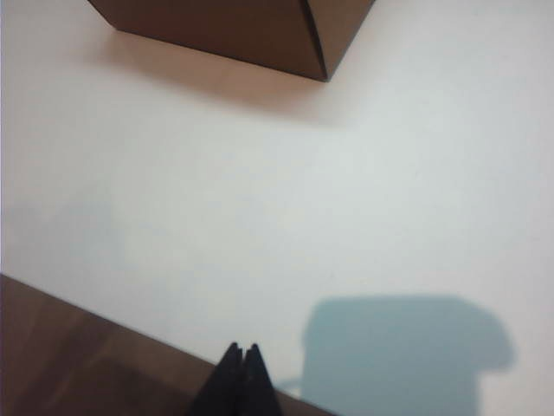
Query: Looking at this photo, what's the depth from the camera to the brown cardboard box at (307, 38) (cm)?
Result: Along the camera's viewing axis, the brown cardboard box at (307, 38) is 20.6 cm out.
